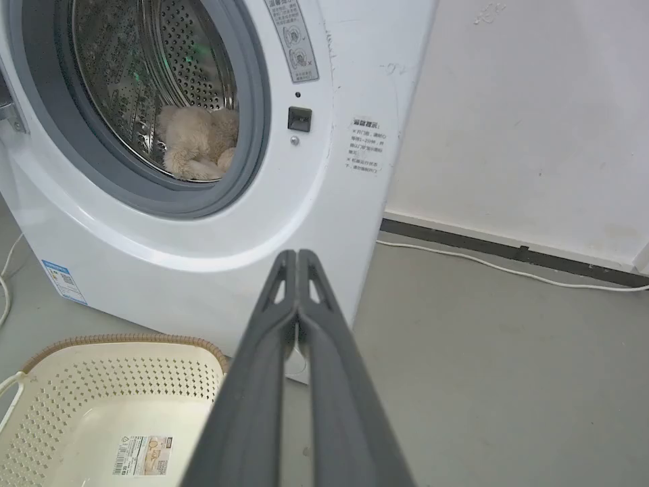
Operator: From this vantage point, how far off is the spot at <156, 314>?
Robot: 60.3 cm
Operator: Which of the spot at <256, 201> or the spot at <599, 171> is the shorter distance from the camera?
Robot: The spot at <256, 201>
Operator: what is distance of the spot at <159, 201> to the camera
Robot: 46.2 cm
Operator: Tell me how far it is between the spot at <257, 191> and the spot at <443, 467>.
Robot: 55.0 cm
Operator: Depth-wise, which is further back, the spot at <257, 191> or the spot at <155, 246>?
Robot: The spot at <155, 246>
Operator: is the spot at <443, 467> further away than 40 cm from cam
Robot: Yes
